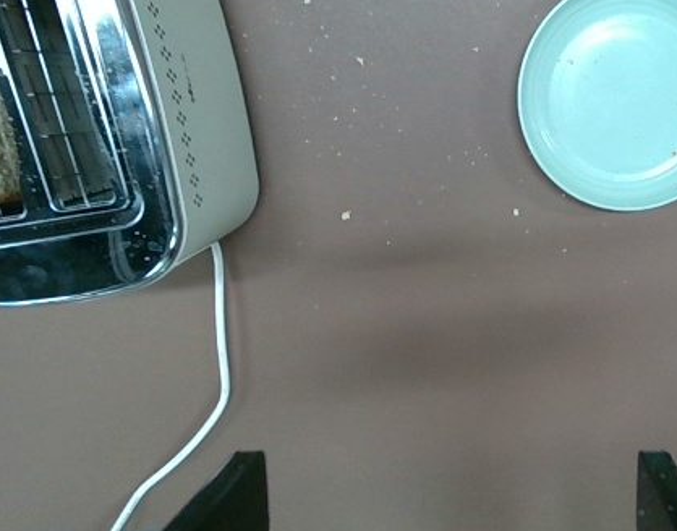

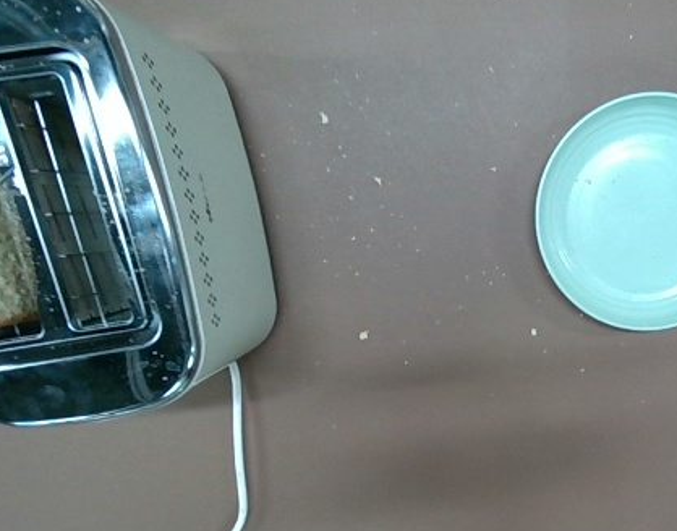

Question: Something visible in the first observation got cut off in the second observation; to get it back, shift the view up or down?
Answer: Down

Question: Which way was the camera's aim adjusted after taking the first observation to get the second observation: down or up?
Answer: Up

